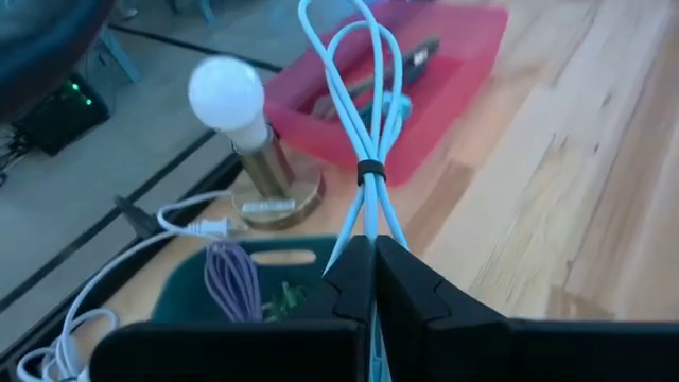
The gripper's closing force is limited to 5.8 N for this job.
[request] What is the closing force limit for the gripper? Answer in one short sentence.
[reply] The gripper's closing force limit is 5.8 N.
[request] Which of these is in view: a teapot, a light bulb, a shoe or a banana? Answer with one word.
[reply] Bulb
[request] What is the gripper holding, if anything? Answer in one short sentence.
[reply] The gripper is holding a bundled light blue cable with a black tie around it.
[request] Is point column 301, row 73 nearer than 1000 millimetres to the camera or not? True or false?
[reply] true
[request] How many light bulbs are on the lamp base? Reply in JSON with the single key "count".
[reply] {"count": 1}
[request] Depth estimate for point column 446, row 117, please. Reply in plain English.
[reply] From where the picture was taken, point column 446, row 117 is about 349 millimetres away.
